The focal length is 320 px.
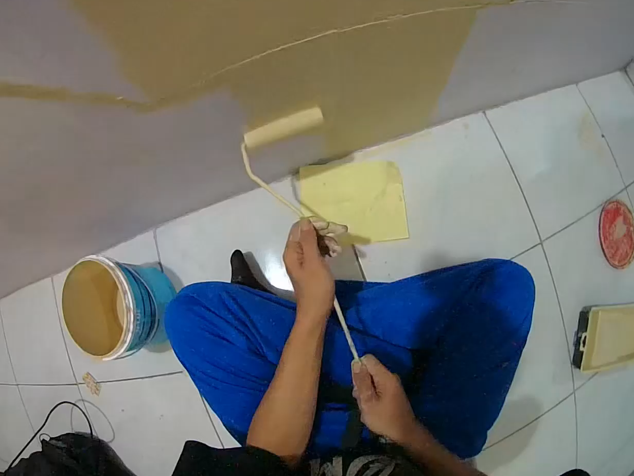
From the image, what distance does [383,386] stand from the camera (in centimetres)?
36.3

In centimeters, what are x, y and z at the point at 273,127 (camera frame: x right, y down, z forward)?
(-6.0, -15.1, 41.3)

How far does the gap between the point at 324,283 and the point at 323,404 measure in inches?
8.29

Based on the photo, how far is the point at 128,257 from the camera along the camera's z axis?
647 mm

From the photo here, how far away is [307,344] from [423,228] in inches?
13.63

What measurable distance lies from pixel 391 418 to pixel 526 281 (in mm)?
324

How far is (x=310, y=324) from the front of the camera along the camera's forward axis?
1.259 ft

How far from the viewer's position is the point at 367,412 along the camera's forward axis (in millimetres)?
354

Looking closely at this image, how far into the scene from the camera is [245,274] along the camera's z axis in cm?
57.4

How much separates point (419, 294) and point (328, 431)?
26.2cm

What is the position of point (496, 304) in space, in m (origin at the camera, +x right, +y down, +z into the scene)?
(0.298, 0.117, 0.458)

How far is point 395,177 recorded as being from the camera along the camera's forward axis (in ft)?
2.02

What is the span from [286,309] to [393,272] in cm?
23.0

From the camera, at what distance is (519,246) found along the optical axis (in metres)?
0.58

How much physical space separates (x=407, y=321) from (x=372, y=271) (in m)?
0.14

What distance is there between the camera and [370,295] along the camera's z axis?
0.53m

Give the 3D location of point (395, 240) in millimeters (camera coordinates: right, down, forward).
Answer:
(153, 6, 603)

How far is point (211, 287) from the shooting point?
17.01 inches
